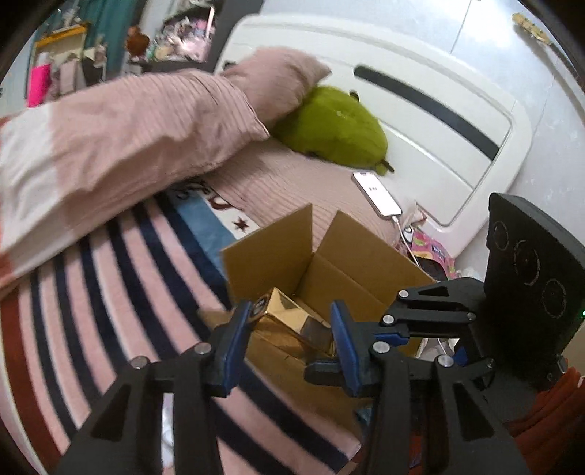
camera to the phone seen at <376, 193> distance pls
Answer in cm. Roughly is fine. 48 centimetres
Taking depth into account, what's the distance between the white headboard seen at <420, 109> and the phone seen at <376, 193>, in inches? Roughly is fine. 14 inches
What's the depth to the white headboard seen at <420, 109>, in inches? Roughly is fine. 19 inches
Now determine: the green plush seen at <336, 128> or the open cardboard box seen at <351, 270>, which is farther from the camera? the green plush
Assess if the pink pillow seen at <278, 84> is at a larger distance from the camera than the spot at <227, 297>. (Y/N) Y
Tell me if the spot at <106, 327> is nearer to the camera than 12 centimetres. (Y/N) N
